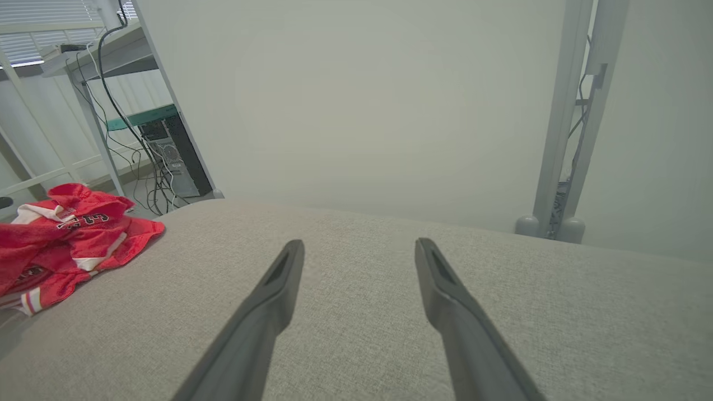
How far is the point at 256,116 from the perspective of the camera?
0.750 metres

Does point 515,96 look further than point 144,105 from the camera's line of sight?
No

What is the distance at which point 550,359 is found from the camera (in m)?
0.163

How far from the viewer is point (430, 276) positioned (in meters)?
0.086

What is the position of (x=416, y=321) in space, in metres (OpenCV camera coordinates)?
(0.046, 0.092, 0.204)

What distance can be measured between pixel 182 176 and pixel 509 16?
166.6 centimetres

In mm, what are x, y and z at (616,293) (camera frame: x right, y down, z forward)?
(206, 73, 206)

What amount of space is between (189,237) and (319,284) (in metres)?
0.258

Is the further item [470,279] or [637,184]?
[637,184]

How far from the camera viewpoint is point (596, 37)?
1.312 ft

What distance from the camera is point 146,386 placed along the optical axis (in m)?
0.189

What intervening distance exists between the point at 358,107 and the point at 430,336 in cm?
51.6

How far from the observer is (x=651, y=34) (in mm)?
366

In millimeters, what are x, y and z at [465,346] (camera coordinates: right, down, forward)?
(26, 35, 64)

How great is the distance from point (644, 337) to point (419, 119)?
472 mm

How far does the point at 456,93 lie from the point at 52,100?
8.839ft

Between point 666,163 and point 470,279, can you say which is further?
point 666,163

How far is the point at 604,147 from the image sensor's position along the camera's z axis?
1.468 feet

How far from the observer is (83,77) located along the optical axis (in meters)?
1.256

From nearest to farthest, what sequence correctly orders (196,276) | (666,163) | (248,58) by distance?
(196,276)
(666,163)
(248,58)

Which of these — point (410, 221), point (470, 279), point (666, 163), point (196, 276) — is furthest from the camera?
point (666, 163)

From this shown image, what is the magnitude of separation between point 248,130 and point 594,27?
0.753m

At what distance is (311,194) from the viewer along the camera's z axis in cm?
78.9
